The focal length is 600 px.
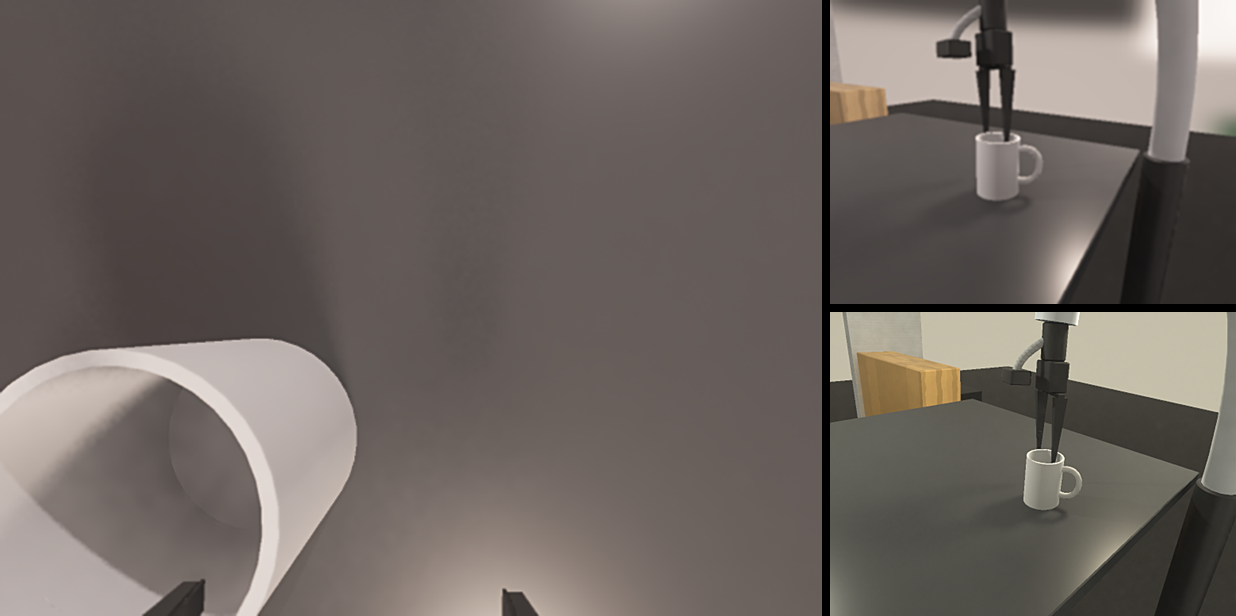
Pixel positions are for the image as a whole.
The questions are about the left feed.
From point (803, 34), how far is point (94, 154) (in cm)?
23.7

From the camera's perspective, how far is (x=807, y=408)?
0.617 feet

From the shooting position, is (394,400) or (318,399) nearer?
(318,399)

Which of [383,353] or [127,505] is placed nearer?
[127,505]

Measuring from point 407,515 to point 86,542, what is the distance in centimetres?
9.3

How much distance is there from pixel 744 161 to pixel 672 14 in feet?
0.176

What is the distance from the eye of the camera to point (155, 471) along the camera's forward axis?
0.616 ft

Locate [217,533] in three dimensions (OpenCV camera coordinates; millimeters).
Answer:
(-61, 71, 188)

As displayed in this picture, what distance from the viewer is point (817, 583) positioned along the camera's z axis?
18.6 centimetres

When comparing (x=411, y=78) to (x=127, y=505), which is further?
(x=411, y=78)

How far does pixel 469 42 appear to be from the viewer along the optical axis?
0.199 m

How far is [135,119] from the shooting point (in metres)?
0.207

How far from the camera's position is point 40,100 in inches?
8.24

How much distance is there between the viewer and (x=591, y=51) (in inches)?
7.71

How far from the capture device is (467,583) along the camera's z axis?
0.637 feet

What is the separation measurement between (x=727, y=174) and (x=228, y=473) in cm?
18.8

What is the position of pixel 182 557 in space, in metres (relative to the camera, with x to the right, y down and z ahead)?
(-0.064, 0.070, 0.167)
